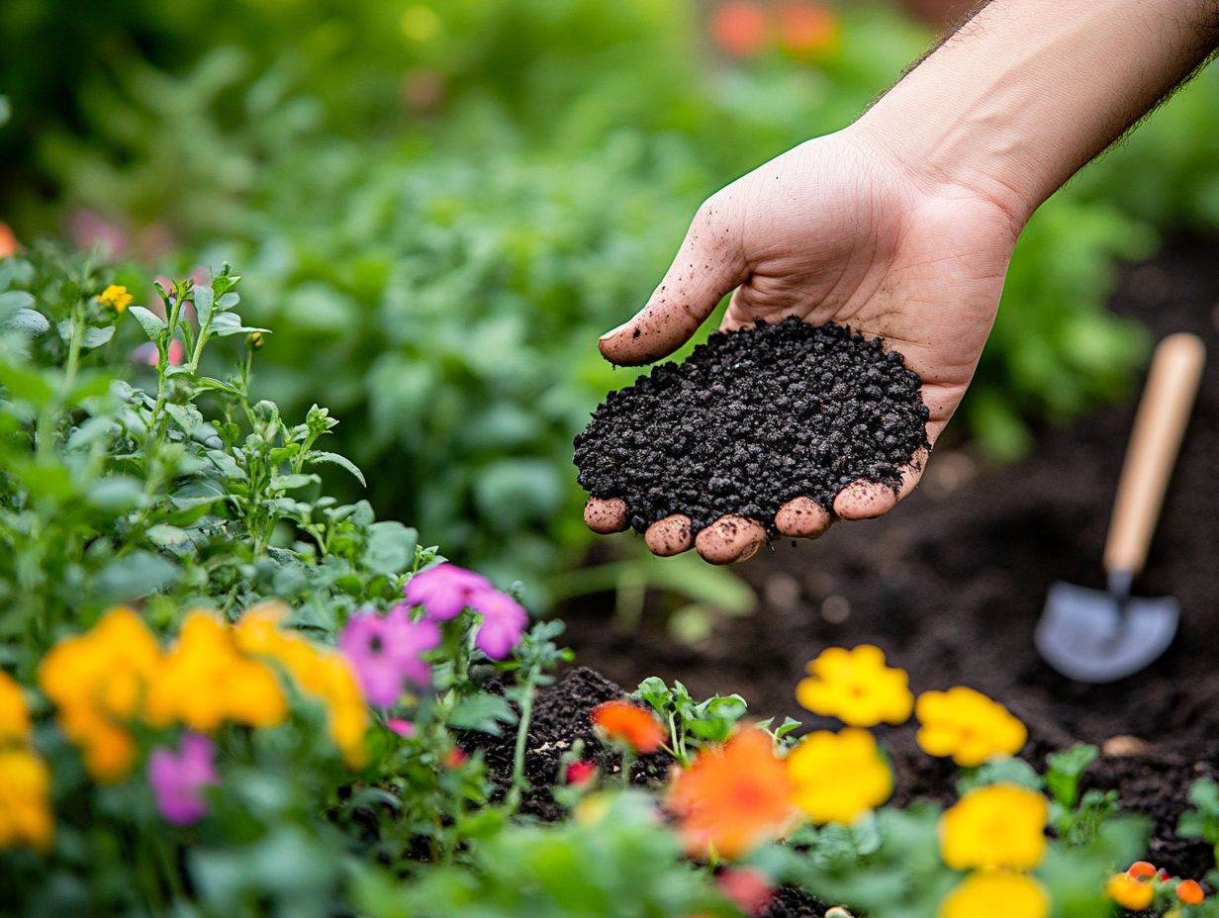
Along whichever side is longest, how long is the wooden trowel handle at (1154, 450)? In m, please. 0.146 metres
Please work out how wide the wooden trowel handle at (1154, 450) is. In m, please. 0.028 metres
Please give distance of the garden trowel at (1142, 487) from the wooden trowel handle at (1154, 450). In m, please. 0.028 metres
Camera-to-garden trowel at (1142, 487) range? In m, please. 1.018 metres
